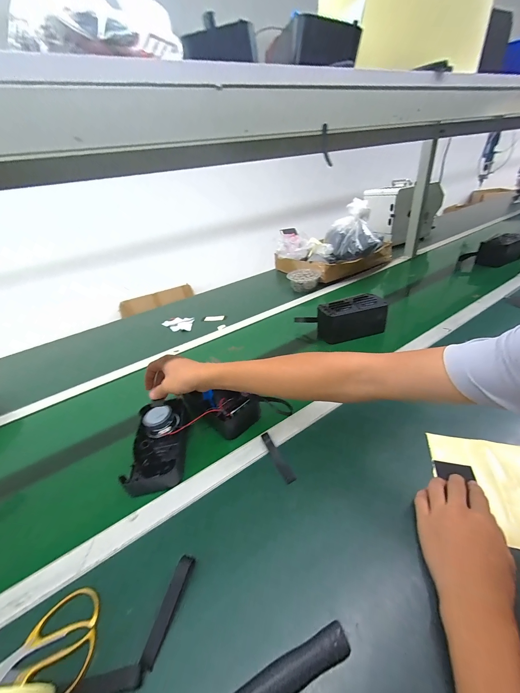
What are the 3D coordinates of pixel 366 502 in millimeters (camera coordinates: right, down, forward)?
(156, 228, 380)

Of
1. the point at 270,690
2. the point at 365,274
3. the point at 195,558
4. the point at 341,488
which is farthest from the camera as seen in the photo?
the point at 365,274

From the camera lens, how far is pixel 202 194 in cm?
189.0

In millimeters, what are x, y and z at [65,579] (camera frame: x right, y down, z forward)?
(-255, 306, 339)

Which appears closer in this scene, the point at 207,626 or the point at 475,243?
the point at 207,626

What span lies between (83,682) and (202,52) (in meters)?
0.686

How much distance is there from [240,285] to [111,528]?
1.064m

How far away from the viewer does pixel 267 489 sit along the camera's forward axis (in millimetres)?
402

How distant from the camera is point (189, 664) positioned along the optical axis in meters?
0.260

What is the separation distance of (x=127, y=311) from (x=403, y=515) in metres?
2.293

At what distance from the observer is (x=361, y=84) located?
0.316 metres

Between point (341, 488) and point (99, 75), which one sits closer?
point (99, 75)

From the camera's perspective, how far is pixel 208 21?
0.312 meters

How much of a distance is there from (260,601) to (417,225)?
5.303 ft

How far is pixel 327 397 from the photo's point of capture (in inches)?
15.08

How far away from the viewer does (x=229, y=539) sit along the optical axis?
0.353 metres

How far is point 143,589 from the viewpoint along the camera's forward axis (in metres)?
0.324

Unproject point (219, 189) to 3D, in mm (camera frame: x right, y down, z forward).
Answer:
(-289, -1118, 1837)

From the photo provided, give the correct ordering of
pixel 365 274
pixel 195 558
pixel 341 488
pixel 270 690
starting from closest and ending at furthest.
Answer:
pixel 270 690, pixel 195 558, pixel 341 488, pixel 365 274

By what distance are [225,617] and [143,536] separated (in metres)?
0.156

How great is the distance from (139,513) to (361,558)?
12.58 inches

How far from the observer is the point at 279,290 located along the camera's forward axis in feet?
4.243

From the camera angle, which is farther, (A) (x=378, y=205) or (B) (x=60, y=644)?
(A) (x=378, y=205)
